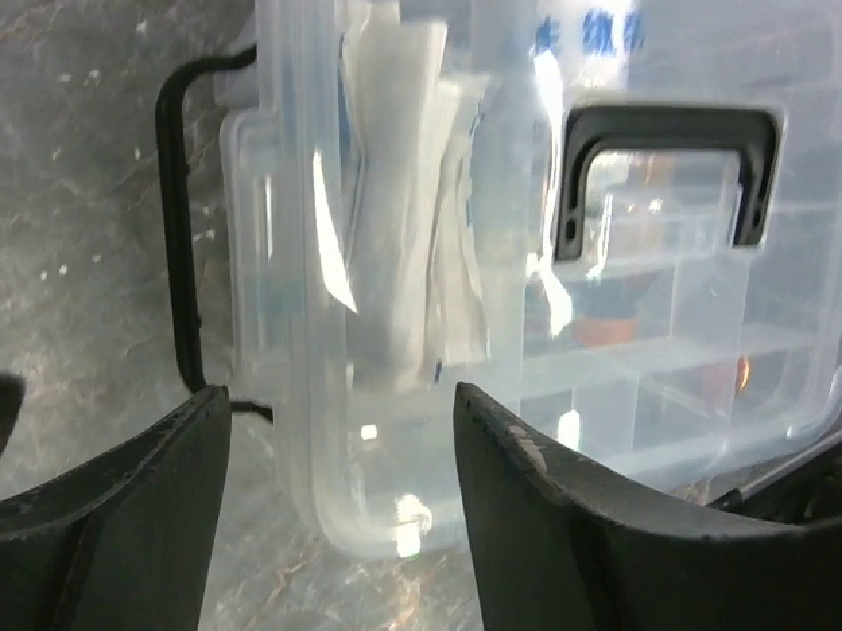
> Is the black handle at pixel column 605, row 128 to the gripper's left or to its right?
right
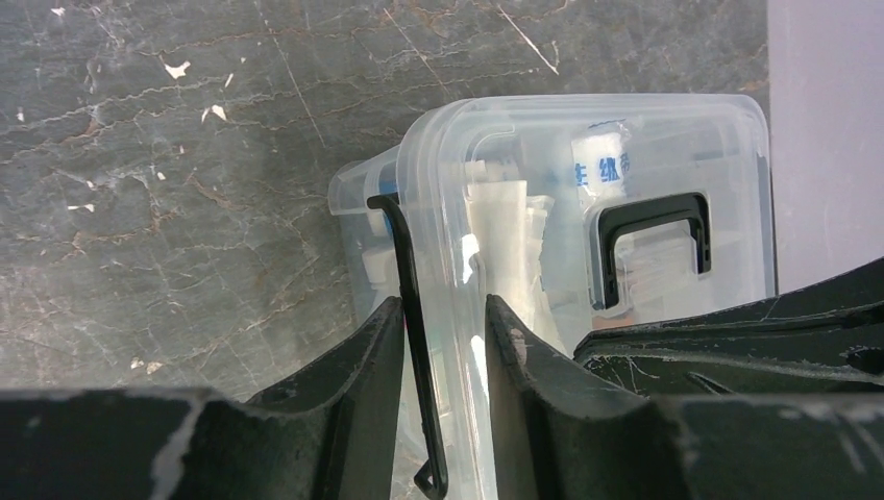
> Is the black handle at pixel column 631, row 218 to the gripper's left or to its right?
right
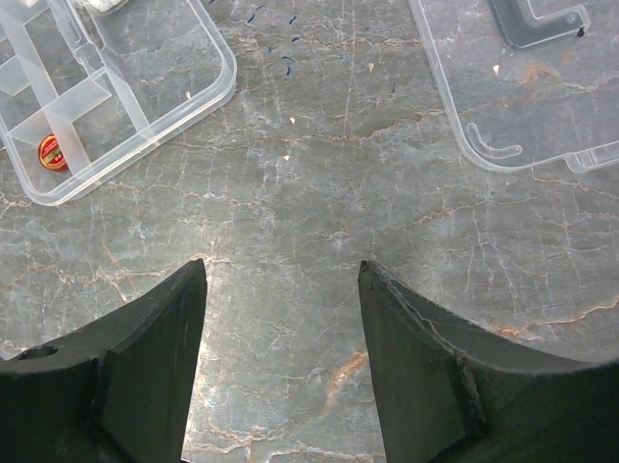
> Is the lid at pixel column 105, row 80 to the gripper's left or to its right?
left
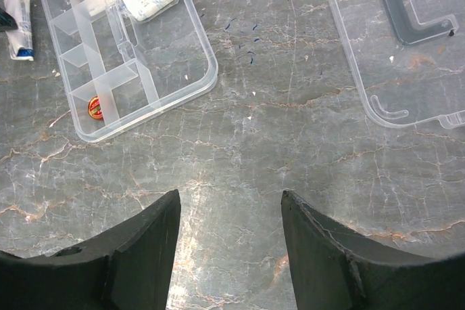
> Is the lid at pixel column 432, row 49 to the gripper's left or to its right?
right
